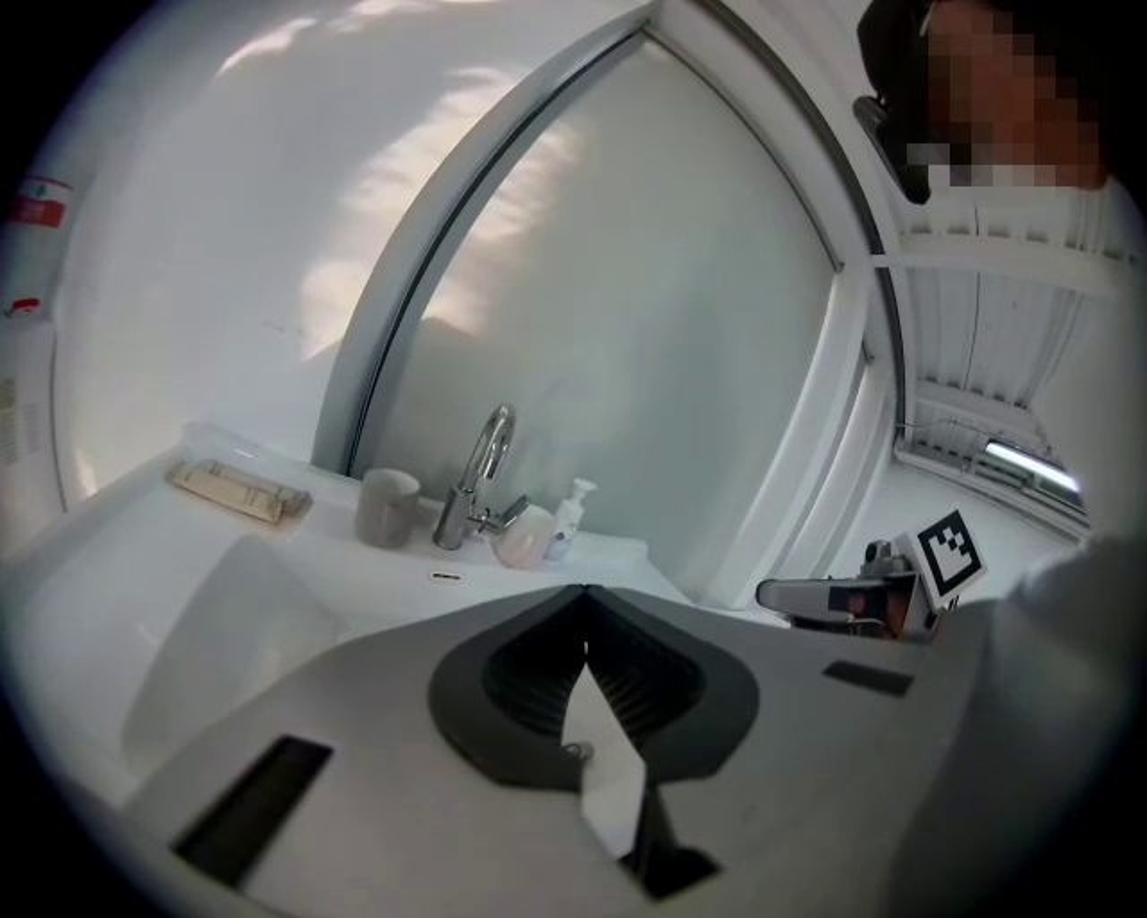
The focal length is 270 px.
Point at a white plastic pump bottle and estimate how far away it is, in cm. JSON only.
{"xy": [570, 519], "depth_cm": 50.0}
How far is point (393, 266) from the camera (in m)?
0.345
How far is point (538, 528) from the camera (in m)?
0.433
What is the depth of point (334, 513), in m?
0.327
